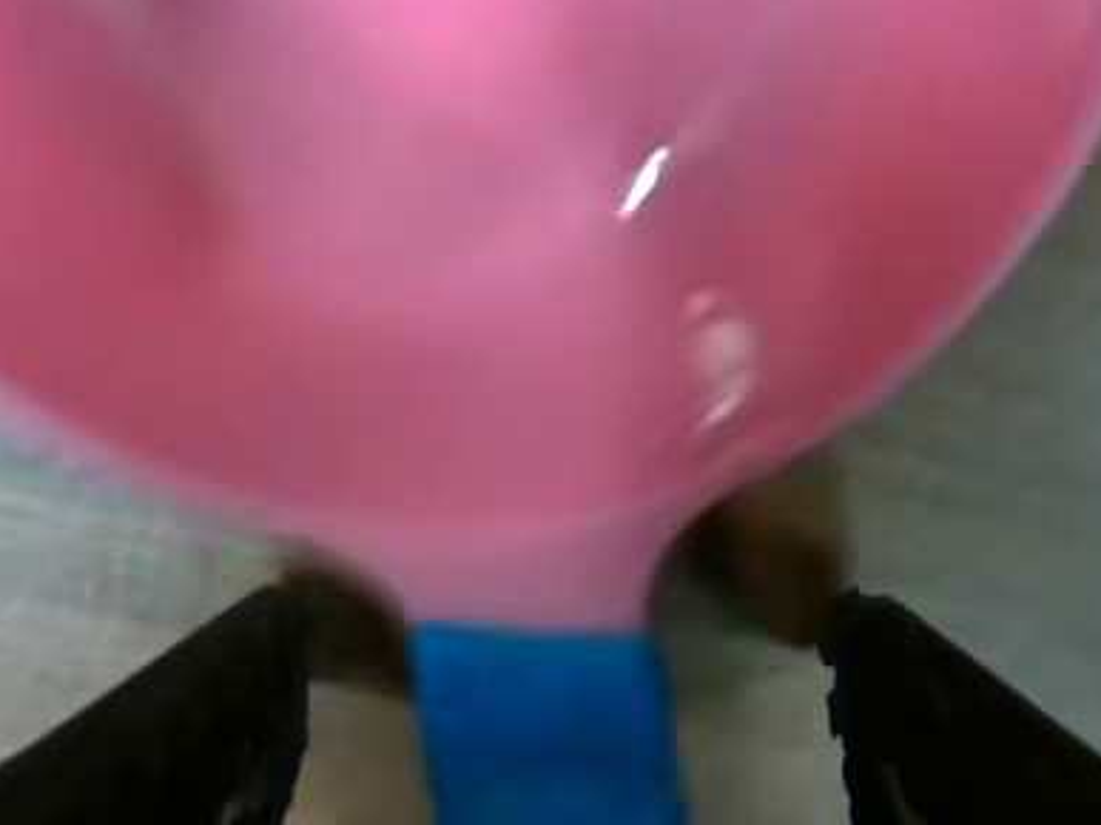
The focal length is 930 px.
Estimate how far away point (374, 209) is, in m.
0.084
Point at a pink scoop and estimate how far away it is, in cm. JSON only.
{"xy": [445, 155], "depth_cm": 8.3}
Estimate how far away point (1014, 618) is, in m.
0.102
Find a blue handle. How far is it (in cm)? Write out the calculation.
Position in the image: (544, 709)
Endpoints: (422, 724), (672, 724)
Apparent size = 672 - 422 = 250 px
Physical size: about 2.4 cm
Depth = focal length * physical size / apparent size = 930 * 2.4 / 250 = 8.9 cm
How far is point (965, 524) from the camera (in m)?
0.098
